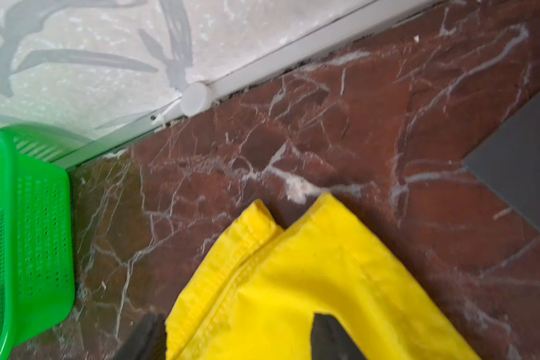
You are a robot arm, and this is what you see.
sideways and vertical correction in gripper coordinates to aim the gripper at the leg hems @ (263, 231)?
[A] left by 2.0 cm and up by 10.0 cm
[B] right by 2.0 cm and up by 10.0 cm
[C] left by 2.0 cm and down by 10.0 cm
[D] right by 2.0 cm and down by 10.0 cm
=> D
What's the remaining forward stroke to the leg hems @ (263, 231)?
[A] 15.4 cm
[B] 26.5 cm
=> A
